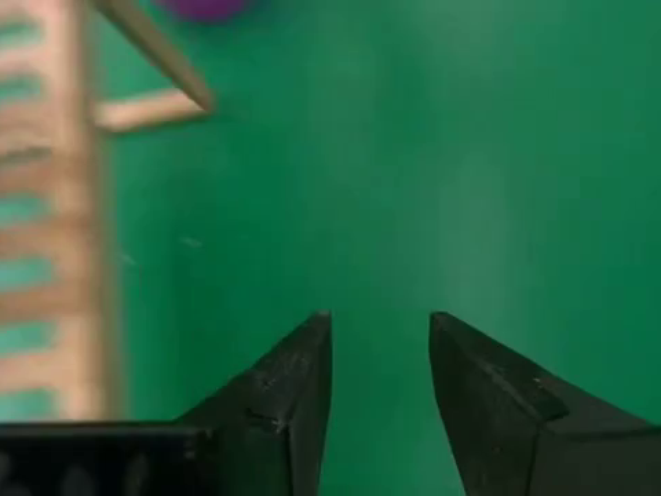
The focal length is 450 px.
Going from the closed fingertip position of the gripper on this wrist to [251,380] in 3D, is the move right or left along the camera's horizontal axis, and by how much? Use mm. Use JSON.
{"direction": "left", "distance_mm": 25}

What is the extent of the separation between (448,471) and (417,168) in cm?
21.9

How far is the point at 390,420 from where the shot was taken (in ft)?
1.044

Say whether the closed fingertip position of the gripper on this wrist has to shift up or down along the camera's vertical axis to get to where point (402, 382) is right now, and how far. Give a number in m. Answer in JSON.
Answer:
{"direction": "down", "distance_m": 0.077}

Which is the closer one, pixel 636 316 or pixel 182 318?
pixel 636 316

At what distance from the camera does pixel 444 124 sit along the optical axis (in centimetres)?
33.5

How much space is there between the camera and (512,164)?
12.75 inches

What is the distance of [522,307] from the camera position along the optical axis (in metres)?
0.312

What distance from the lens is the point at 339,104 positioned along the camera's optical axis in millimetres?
350

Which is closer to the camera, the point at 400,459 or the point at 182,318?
the point at 400,459

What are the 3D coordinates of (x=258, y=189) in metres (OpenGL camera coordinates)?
(-0.057, 0.046, -0.353)

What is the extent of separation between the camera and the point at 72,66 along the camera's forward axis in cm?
19.3

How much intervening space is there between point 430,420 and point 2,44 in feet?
1.066

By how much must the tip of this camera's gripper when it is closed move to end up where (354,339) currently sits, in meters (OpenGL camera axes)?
(0.005, -0.047, -0.220)

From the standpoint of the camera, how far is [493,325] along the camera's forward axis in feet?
1.030

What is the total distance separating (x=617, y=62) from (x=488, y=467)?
1.157 ft

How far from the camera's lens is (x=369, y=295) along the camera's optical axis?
0.330 meters

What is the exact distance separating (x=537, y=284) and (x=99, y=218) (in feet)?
0.906

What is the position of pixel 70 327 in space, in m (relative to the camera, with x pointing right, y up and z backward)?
(-0.103, -0.032, -0.178)

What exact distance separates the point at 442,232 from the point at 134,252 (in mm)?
245

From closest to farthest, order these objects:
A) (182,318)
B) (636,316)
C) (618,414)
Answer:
(618,414) < (636,316) < (182,318)

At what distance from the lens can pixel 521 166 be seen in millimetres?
323

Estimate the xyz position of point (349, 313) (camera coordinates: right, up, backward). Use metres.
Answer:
(0.014, -0.049, -0.332)

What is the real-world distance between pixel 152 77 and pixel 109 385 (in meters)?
0.287

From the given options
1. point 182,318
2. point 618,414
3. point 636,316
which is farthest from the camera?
point 182,318

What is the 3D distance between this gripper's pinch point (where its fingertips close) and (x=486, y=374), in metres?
0.039

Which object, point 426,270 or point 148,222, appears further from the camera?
point 148,222
